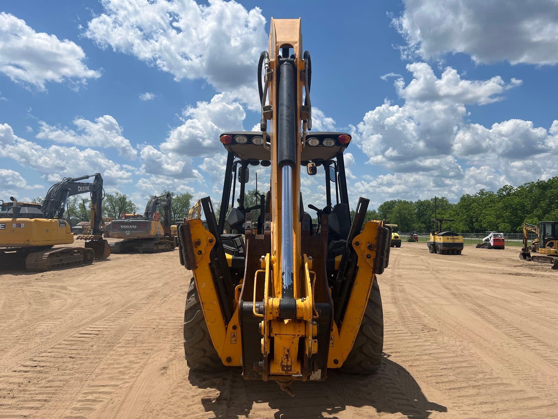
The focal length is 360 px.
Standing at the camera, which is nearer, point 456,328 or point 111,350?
point 111,350

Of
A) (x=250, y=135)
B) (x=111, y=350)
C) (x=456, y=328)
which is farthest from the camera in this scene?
(x=456, y=328)

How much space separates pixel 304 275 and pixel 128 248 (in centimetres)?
2212

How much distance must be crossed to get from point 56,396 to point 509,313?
8199mm

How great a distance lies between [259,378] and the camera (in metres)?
2.94

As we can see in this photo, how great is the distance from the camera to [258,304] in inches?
108

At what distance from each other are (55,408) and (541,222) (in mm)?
25075

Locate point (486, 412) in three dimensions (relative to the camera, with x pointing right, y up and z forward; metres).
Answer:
(1.94, -1.89, 3.37)

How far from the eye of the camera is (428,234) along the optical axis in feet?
220

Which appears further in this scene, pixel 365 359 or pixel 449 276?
pixel 449 276

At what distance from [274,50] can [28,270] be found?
14.7 m

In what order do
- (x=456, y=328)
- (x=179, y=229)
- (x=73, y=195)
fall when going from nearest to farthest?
(x=179, y=229)
(x=456, y=328)
(x=73, y=195)

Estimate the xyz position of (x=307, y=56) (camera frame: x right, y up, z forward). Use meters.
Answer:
(0.25, 1.34, 3.17)

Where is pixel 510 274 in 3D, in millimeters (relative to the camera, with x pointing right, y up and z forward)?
(9703, -2725, 15125)

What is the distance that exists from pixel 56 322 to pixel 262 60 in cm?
609

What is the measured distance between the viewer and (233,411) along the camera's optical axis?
3.24 m

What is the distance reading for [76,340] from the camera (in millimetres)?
5504

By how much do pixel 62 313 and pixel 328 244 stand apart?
5963 millimetres

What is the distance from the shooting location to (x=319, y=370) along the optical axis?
2803 mm

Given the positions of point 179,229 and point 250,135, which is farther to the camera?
point 250,135

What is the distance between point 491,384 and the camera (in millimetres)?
4027

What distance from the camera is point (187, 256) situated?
3320 mm

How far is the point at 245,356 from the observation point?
2.92 metres
